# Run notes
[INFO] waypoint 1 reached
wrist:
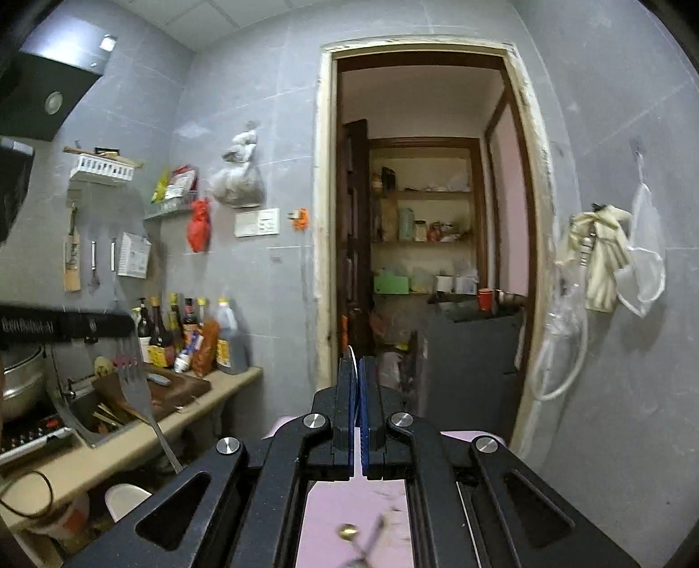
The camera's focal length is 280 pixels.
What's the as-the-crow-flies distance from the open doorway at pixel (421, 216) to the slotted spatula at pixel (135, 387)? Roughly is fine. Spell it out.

Two thousand one hundred forty-one millimetres

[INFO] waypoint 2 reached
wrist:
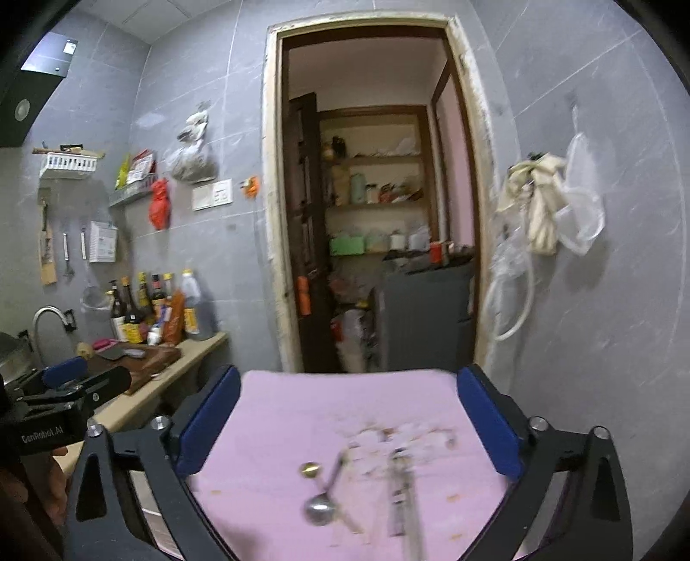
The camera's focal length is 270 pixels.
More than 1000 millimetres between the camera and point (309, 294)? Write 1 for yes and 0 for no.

1

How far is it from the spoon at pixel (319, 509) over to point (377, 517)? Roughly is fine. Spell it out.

Seventy-six millimetres

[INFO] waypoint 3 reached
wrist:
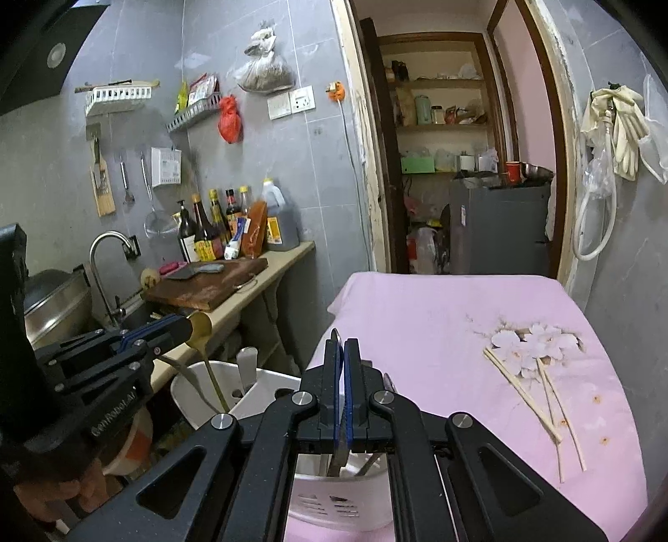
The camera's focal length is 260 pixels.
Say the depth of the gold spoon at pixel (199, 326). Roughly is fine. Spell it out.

One hundred seventy-four millimetres

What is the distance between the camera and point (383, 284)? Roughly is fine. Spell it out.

Five hundred twenty-five millimetres

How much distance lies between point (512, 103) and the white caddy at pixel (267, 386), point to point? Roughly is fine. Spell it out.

Two thousand twenty-one millimetres

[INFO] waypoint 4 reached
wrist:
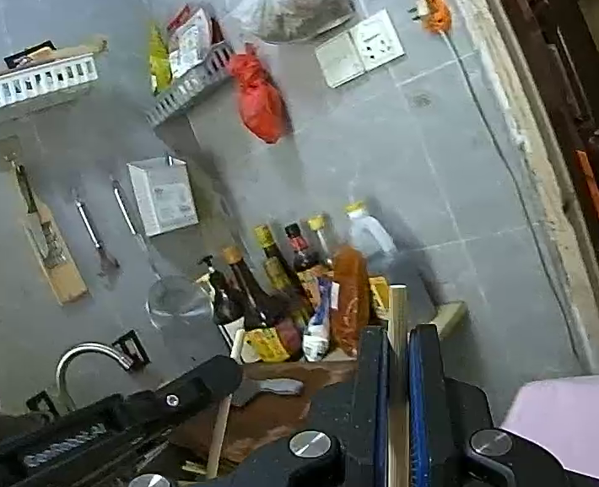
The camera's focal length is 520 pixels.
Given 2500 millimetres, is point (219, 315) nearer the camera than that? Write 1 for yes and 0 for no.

1

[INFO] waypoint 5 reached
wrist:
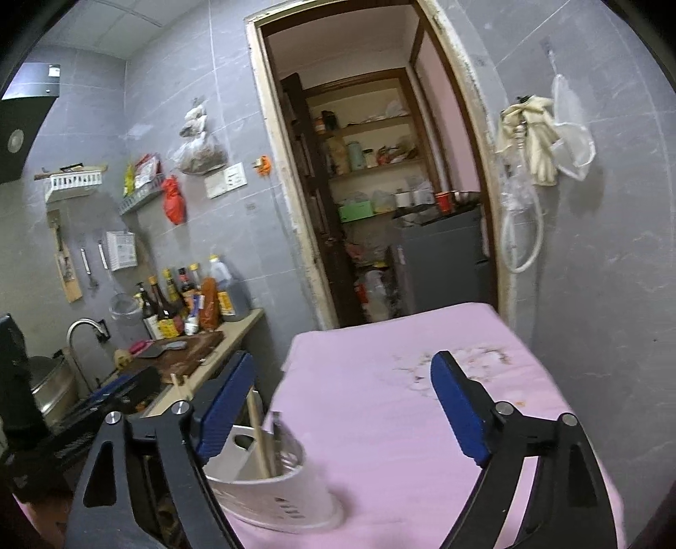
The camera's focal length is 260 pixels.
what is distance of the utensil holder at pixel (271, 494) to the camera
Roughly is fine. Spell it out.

One hundred sixty-nine millimetres

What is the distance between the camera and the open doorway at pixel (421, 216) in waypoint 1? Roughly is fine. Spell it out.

Two thousand sixty-five millimetres

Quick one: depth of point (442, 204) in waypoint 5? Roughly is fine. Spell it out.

One thousand two hundred fifty-one millimetres

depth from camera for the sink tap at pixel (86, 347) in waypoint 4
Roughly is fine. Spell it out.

Eight hundred two millimetres

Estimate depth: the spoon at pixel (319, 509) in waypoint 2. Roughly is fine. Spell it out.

Two hundred fifty-eight millimetres

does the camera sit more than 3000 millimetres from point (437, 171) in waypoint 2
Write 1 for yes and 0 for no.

0

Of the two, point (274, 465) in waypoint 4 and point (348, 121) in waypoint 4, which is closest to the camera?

Point (274, 465) in waypoint 4

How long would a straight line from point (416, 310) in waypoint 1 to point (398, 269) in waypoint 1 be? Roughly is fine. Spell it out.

Three hundred forty-five millimetres

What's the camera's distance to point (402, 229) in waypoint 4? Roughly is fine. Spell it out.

Nine hundred sixty-seven millimetres

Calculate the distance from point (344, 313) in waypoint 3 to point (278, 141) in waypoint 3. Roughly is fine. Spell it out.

Six hundred fifty-nine millimetres

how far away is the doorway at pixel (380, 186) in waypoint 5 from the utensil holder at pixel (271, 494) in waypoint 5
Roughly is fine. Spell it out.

Two thousand one hundred fifty-nine millimetres

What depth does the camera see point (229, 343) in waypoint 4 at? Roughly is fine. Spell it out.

One thousand one hundred six millimetres

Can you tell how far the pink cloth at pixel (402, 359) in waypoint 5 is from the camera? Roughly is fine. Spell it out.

Four hundred eighty-nine millimetres

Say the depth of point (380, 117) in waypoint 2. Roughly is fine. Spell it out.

One thousand seven hundred ninety-nine millimetres

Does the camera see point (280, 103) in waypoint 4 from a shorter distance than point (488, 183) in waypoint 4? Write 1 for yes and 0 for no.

0

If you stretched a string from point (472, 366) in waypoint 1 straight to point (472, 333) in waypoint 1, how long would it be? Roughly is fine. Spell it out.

One hundred fifty-one millimetres

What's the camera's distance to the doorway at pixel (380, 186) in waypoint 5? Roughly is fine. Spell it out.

Two thousand thirty-four millimetres

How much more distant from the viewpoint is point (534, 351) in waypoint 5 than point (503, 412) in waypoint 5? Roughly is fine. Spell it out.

Seven hundred seventy-seven millimetres

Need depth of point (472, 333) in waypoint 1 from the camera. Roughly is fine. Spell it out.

One thousand ninety-four millimetres

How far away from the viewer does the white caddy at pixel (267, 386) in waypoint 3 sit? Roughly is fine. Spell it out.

One hundred ninety millimetres

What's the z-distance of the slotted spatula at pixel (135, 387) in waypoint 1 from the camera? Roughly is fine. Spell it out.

One hundred twenty-eight millimetres

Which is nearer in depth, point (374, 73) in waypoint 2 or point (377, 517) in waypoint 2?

Point (377, 517) in waypoint 2

